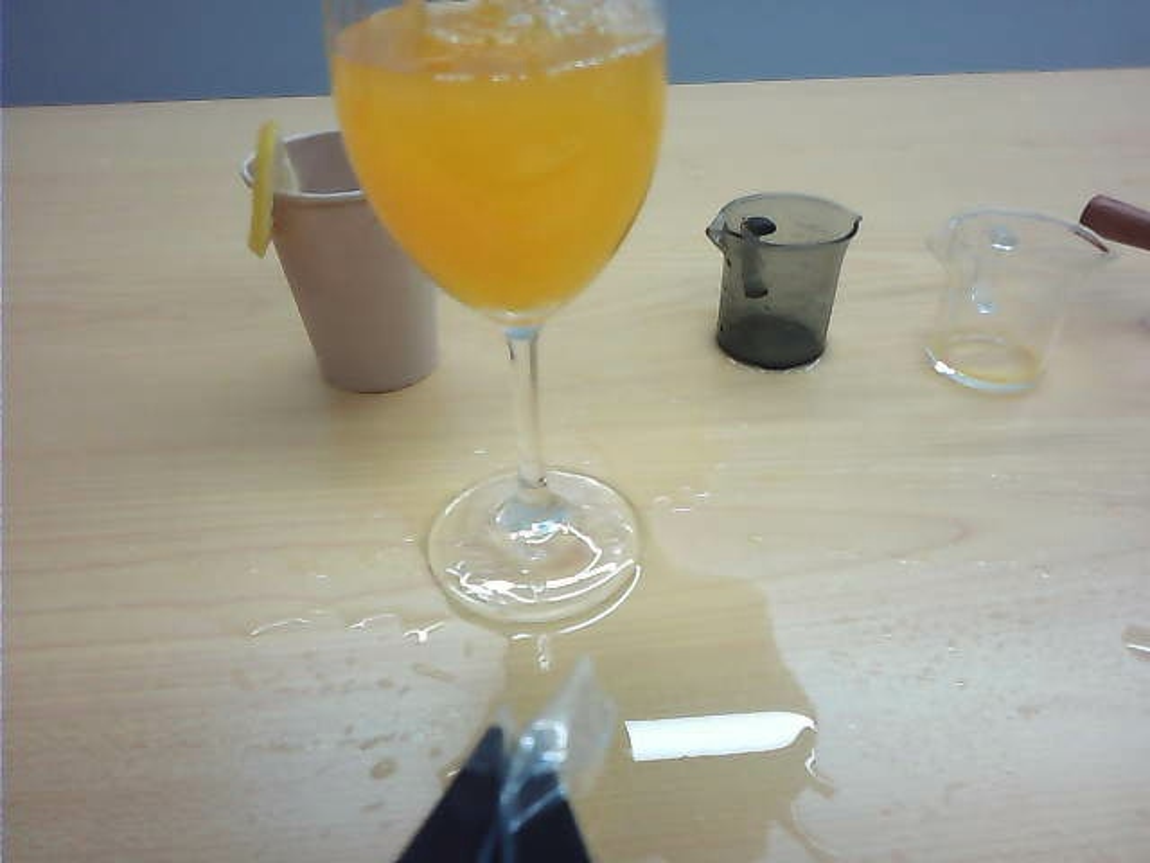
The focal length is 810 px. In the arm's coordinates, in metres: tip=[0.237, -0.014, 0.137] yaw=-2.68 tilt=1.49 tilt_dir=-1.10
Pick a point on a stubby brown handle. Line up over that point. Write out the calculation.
Stubby brown handle: at (1116, 220)
Where the gripper would land: below the image
Error right in the image ~ 0.256 m
Error up in the image ~ 0.335 m
Image right, in the arm's axes = (cos(yaw), sin(yaw)) = (cos(-2.68), sin(-2.68)) = (-0.895, -0.445)
Image up, in the arm's axes = (-sin(yaw), cos(yaw)) = (0.445, -0.895)
Move = error right * image right + error up * image up = 0.256 * (-0.895, -0.445) + 0.335 * (0.445, -0.895) = (-0.080, -0.414) m
Goal = tip + move = (0.237, -0.014) + (-0.080, -0.414) = (0.157, -0.428) m
Distance to move = sqrt((-0.080)**2 + (-0.414)**2) = 0.422 m
Lined up already (within 0.02 m)? 0.422 >= 0.02, so no
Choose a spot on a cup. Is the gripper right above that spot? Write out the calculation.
Cup: at (365, 301)
Where the gripper would land: below the image
Error right in the image ~ -0.086 m
Error up in the image ~ 0.238 m
Image right, in the arm's axes = (cos(yaw), sin(yaw)) = (cos(-2.68), sin(-2.68)) = (-0.895, -0.445)
Image up, in the arm's axes = (-sin(yaw), cos(yaw)) = (0.445, -0.895)
Move = error right * image right + error up * image up = -0.086 * (-0.895, -0.445) + 0.238 * (0.445, -0.895) = (0.183, -0.175) m
Goal = tip + move = (0.237, -0.014) + (0.183, -0.175) = (0.420, -0.189) m
Distance to move = sqrt(0.183**2 + (-0.175)**2) = 0.253 m
Lined up (within 0.02 m)? 0.253 >= 0.02, so no
